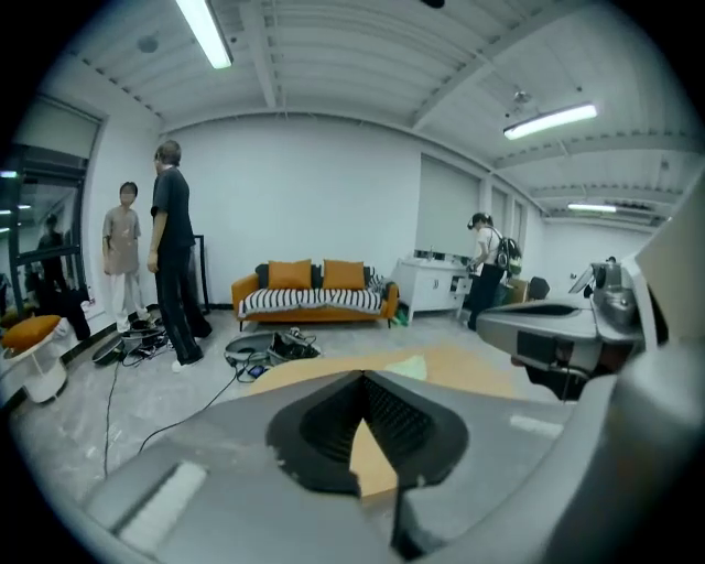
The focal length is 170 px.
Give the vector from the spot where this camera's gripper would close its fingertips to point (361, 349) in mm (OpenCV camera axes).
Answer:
(36, 530, 1351)

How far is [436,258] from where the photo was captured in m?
2.560

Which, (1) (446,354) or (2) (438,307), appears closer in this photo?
(1) (446,354)

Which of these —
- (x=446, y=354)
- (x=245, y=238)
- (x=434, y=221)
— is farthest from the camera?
(x=434, y=221)

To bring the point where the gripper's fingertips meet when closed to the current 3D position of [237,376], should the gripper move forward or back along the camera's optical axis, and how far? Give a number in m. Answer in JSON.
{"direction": "forward", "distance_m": 0.823}

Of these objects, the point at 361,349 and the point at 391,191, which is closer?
the point at 361,349

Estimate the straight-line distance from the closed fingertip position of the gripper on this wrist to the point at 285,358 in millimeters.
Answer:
1208

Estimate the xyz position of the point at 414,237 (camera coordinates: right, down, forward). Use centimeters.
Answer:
(83.0, -70.1, 227.0)

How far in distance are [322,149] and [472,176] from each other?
2.564 m

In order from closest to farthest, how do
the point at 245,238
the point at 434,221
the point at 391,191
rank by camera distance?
the point at 245,238 → the point at 391,191 → the point at 434,221

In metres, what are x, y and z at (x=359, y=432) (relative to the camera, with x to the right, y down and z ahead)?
(0.007, 0.386, 0.354)

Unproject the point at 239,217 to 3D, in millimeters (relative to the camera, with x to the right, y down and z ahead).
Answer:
(-1412, -825, 1673)

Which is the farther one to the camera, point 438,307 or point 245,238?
point 438,307

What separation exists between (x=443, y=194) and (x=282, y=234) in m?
2.446

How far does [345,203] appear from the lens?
6.330 ft

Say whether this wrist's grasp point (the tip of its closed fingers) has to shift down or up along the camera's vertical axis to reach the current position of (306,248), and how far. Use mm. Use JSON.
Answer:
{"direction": "up", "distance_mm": 519}

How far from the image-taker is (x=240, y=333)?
1.460 metres

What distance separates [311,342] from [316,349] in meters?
0.219

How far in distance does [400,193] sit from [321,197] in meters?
1.061

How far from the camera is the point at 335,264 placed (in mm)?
1978

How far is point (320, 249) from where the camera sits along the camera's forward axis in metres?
2.016

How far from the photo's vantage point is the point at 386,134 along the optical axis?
5.833 ft

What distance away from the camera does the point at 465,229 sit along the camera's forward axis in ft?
8.345

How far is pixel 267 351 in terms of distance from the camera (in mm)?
1119

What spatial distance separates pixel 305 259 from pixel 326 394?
2.070 m

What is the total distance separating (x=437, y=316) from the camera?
7.525 feet

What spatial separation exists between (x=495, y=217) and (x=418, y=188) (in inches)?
74.81
